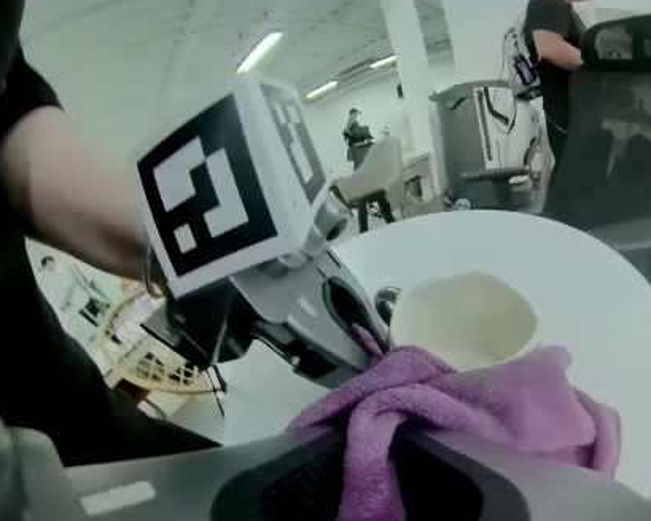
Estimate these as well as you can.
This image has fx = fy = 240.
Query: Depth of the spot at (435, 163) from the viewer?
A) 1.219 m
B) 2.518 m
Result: B
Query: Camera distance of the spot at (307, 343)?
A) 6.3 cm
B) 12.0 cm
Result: B
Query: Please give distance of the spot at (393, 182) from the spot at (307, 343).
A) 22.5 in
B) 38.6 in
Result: B
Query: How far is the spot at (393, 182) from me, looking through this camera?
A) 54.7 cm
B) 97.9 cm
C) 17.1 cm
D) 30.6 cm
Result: B
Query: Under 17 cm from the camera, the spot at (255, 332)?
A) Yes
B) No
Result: A
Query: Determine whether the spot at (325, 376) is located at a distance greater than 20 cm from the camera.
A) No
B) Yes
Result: A
